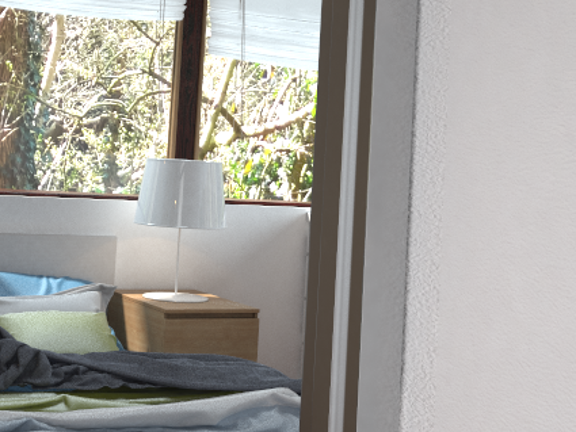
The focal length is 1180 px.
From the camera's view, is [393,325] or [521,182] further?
[393,325]

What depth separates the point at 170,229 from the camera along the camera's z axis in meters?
5.44

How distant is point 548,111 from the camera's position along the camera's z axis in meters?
0.96

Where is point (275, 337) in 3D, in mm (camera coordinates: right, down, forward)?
(-63, 565, 5765)

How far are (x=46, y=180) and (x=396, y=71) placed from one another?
4.33 metres

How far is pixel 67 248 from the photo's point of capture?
16.9ft

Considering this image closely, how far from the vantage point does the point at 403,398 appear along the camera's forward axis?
1.13m

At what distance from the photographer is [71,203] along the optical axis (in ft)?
17.0

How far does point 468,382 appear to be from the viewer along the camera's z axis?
1.05 m

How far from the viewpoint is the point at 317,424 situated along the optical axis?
1.14m

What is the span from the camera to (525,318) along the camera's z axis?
0.99 metres

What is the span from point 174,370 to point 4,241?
4.69ft

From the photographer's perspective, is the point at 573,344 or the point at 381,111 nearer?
the point at 573,344

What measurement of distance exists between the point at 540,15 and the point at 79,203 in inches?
172

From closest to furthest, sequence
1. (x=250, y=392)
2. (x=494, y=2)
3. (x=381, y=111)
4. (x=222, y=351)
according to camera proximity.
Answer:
(x=494, y=2), (x=381, y=111), (x=250, y=392), (x=222, y=351)

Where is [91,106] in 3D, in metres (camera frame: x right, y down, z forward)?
(-0.90, -0.50, 5.34)

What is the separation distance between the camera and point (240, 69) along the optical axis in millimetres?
5722

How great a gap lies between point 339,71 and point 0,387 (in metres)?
2.79

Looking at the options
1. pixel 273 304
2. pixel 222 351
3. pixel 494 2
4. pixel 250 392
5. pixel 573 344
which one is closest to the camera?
pixel 573 344

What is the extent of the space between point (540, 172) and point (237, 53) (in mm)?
4767

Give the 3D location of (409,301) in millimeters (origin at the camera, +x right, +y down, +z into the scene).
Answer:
(111, 76, 1119)

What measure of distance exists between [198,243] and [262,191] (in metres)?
0.49

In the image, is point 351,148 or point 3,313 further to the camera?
point 3,313
